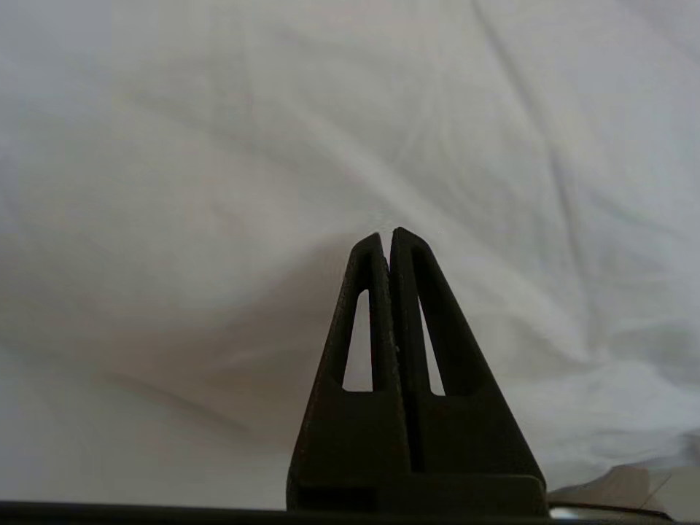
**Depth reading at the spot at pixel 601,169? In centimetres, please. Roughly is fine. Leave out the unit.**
14

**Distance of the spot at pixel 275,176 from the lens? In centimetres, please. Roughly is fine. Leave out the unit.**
13

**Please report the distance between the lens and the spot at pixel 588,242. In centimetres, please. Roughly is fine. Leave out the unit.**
14

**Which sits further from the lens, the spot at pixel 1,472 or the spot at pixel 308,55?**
spot at pixel 1,472

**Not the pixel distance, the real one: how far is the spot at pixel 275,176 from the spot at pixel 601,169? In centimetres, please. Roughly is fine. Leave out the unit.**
9

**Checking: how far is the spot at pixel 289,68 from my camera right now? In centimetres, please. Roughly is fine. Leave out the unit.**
13

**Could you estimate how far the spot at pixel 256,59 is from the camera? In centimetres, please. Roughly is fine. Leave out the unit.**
13

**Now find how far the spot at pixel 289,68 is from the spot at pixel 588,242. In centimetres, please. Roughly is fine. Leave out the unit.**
10

